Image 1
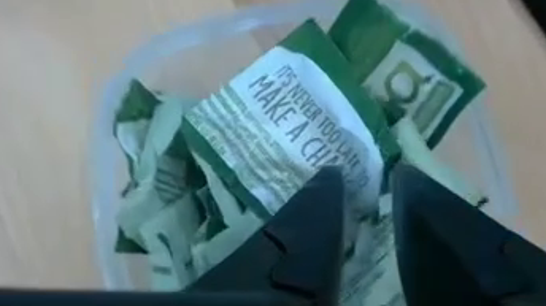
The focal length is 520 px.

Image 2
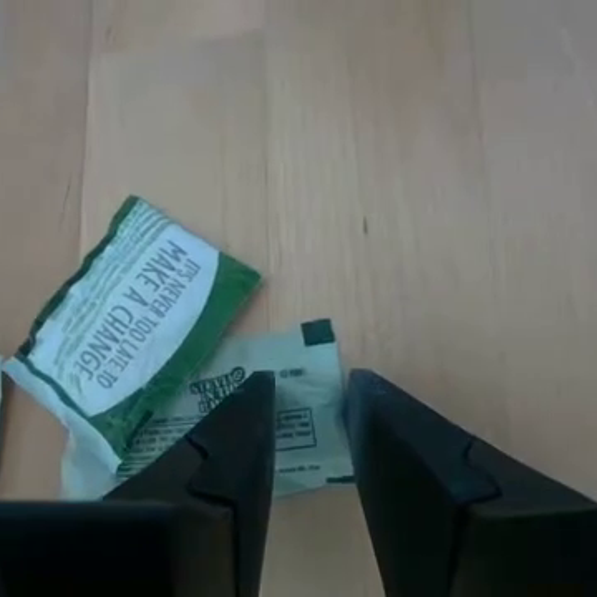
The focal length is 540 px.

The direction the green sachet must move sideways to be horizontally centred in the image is right.
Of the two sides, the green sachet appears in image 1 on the right.
